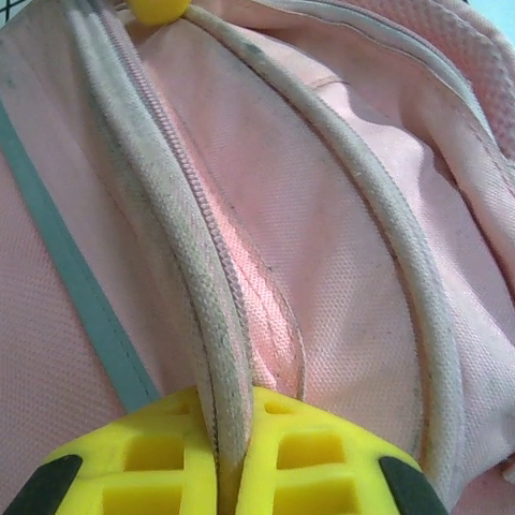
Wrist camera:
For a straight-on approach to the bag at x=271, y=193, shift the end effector 2 cm to the right and 3 cm up.
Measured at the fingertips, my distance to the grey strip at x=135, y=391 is 3 cm.
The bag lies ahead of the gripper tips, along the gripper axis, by 5 cm.
